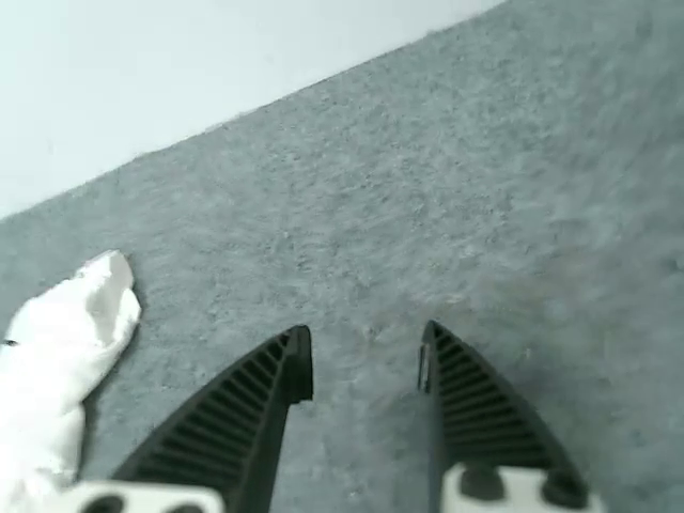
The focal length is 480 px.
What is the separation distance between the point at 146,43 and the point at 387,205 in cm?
26.5

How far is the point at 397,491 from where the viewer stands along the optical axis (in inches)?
9.18

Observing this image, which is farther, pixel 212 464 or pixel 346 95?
pixel 346 95

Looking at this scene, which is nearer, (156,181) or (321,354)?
(321,354)

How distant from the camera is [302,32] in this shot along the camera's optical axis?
18.25 inches

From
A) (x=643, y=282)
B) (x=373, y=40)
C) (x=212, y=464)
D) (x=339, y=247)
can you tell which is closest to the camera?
(x=212, y=464)

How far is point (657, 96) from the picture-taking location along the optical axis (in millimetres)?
354

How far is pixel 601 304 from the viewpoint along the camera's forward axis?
0.870ft

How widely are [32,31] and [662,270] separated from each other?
48.8cm

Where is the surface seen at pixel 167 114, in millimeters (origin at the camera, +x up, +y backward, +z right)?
(140, -474, -169)

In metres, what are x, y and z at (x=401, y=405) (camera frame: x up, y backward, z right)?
(-0.079, -0.258, 0.033)

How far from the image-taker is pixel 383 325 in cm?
29.2

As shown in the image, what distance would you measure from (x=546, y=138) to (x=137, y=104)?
0.364 meters

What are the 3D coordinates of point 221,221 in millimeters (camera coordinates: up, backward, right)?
(29, -393, -97)

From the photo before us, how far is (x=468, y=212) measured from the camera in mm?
331

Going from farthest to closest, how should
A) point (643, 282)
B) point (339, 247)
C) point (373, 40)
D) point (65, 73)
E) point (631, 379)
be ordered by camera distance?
point (373, 40) > point (65, 73) > point (339, 247) > point (643, 282) > point (631, 379)

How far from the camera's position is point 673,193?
0.298 m

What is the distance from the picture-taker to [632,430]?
0.223 metres

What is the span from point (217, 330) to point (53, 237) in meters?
0.223

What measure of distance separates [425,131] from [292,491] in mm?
285

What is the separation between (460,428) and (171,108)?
459 millimetres

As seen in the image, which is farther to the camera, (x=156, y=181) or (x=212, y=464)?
(x=156, y=181)

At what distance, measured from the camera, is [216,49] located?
1.478 feet
